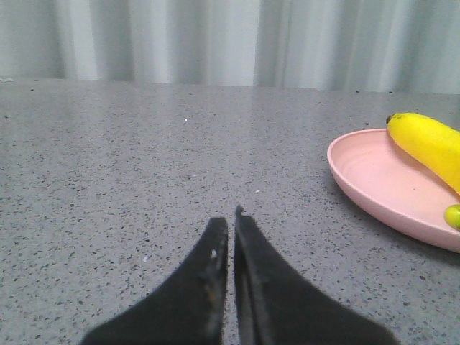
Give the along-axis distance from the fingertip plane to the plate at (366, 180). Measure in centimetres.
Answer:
19.9 cm
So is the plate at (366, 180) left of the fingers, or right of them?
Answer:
right
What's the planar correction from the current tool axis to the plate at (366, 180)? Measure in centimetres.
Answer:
right: 12.8 cm, down: 6.2 cm
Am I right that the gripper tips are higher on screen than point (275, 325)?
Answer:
yes
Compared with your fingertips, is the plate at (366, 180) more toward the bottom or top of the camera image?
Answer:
top
